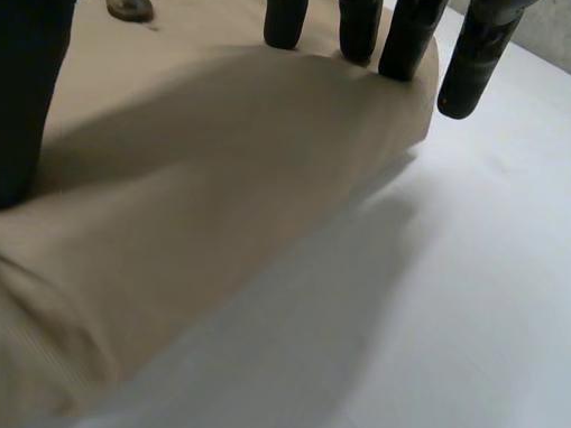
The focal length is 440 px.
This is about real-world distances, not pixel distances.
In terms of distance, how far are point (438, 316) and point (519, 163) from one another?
0.552ft

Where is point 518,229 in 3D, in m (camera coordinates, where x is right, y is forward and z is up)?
(0.138, 0.264, -0.009)

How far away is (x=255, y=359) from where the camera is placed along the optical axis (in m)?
0.16

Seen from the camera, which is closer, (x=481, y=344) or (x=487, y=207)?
(x=481, y=344)

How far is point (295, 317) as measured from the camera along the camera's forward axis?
177 mm

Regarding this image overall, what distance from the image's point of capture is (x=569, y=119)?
398 millimetres

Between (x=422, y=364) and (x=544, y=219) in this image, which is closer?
(x=422, y=364)

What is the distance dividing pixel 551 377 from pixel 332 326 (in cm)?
10.7

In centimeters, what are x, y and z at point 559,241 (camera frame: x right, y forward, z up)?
(16.5, 26.8, -1.7)

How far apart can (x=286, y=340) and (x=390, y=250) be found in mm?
77

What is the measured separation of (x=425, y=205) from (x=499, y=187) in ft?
0.23

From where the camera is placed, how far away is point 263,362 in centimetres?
16.1

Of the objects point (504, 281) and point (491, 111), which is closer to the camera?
point (504, 281)

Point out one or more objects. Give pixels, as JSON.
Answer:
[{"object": "button", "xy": [128, 5]}]

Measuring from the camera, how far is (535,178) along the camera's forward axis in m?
0.31

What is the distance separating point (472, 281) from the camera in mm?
225

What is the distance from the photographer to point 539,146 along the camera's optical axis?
1.118 ft

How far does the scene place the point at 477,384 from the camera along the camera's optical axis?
0.19 meters
